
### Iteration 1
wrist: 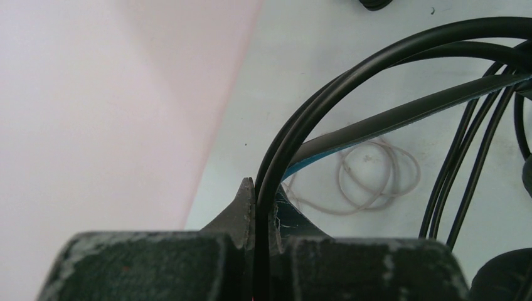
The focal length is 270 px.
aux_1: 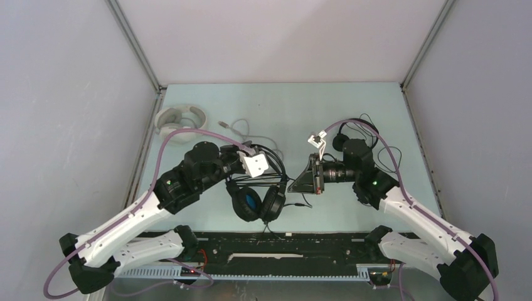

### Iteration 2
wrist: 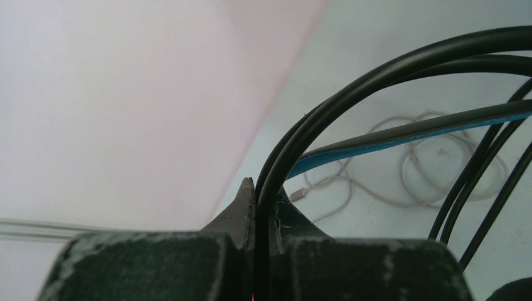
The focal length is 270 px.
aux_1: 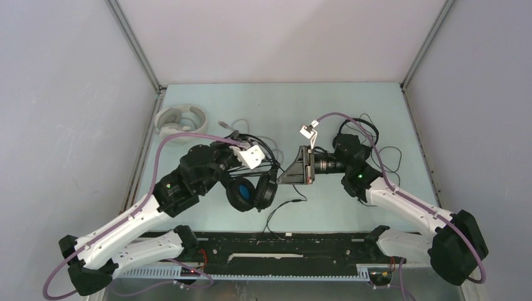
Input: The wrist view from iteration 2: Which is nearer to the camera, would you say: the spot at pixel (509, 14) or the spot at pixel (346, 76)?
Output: spot at pixel (509, 14)
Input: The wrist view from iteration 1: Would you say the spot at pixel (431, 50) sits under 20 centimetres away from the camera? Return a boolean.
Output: true
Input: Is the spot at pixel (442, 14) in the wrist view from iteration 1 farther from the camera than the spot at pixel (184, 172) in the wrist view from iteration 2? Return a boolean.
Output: false
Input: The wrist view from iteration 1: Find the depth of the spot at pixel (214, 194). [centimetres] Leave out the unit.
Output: 68.3
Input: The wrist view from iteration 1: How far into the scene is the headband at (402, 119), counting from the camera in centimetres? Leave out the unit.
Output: 10.8
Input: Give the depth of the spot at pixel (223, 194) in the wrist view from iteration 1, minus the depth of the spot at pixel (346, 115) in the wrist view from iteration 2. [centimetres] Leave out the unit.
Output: 13.1
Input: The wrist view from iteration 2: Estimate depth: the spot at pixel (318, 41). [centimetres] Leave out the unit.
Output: 65.8
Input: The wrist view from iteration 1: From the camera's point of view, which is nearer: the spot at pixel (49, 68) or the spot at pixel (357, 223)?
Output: spot at pixel (357, 223)
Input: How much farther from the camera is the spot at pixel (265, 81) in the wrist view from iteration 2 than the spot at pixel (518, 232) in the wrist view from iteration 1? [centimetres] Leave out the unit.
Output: 40.6
